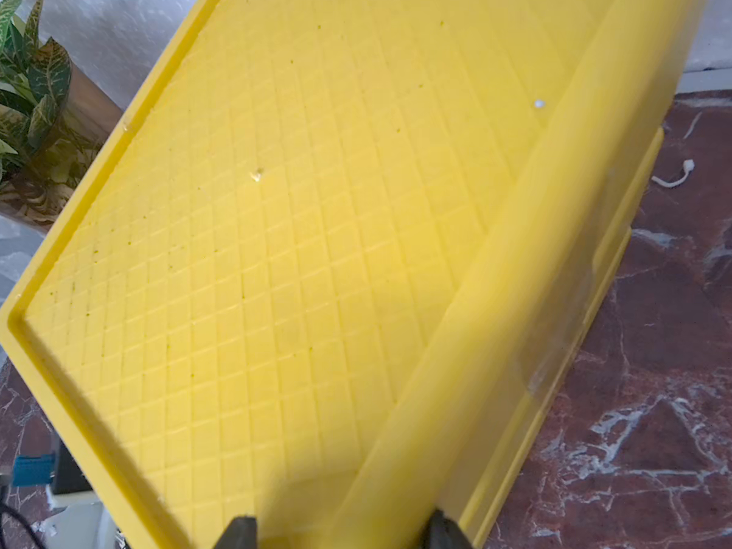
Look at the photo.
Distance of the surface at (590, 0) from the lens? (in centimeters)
Roughly 11 centimeters.
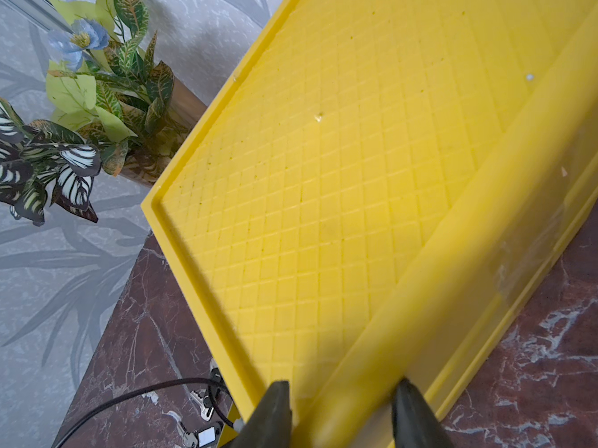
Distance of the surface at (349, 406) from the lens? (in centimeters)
Roughly 8 centimeters.
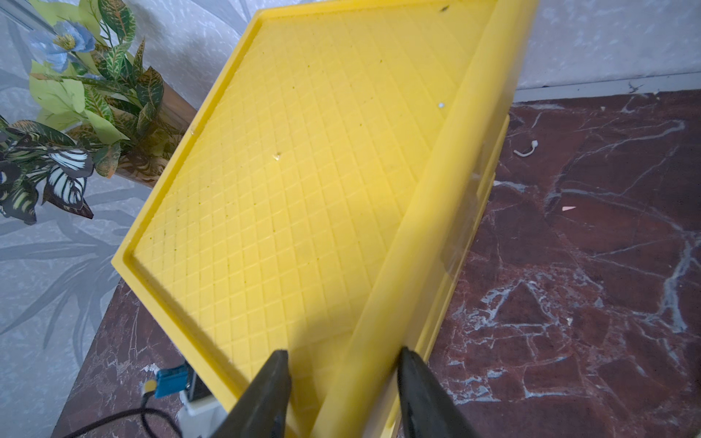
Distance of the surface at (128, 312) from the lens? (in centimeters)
Roughly 50 centimeters.
